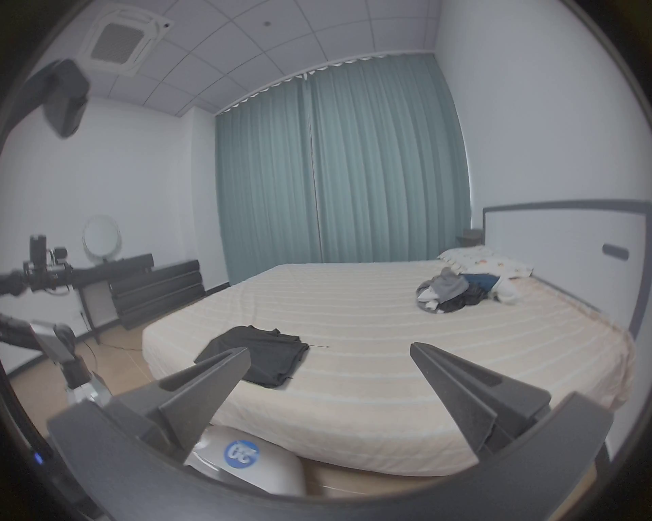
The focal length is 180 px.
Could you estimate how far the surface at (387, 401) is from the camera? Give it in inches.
About 11.7 inches from the camera.
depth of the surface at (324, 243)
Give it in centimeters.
The camera is 206.1 centimeters from the surface at (324, 243).
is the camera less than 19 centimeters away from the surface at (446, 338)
Nope.
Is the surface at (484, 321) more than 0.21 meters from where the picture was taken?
Yep.
